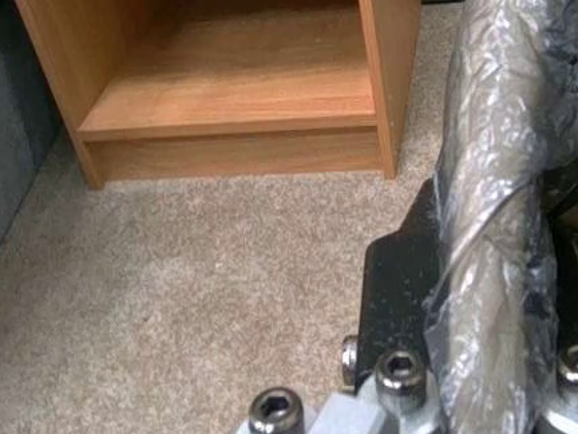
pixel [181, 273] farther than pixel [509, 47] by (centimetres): 60
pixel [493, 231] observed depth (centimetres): 10
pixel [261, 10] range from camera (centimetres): 88
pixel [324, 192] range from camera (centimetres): 73
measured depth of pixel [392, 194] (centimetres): 70
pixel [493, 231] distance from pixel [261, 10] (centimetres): 81
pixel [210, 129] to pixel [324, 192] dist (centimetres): 14
